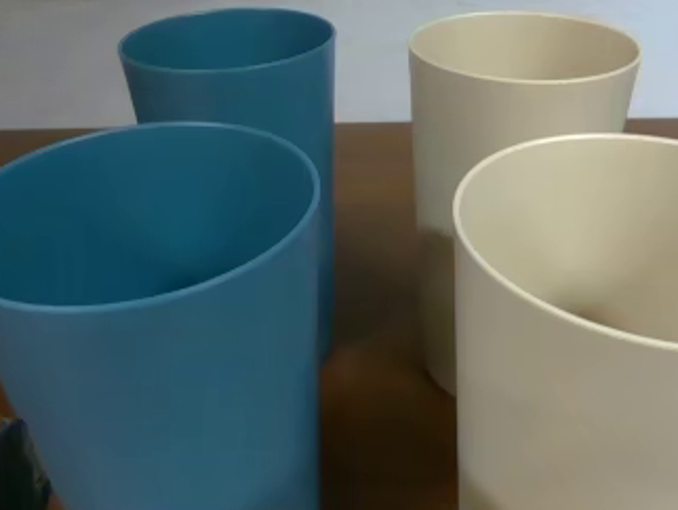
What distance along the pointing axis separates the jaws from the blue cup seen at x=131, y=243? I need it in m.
The blue cup seen at x=131, y=243: 0.112m.
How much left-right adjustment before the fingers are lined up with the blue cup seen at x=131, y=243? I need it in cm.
Close to 7.4cm to the left.
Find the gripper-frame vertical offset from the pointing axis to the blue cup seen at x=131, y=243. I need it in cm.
Move 2.9cm down.
